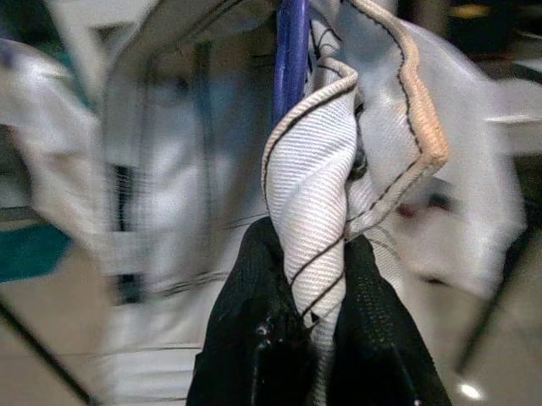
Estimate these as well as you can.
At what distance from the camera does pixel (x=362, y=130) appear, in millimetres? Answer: ~74 millimetres
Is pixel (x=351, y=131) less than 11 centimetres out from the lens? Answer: yes
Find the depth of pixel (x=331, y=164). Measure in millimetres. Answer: ~66 millimetres
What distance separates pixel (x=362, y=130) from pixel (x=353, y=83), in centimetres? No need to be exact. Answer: ~1 centimetre
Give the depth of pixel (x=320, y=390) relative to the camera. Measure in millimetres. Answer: ~62 millimetres
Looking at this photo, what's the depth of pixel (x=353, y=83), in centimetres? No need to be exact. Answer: ~7 centimetres
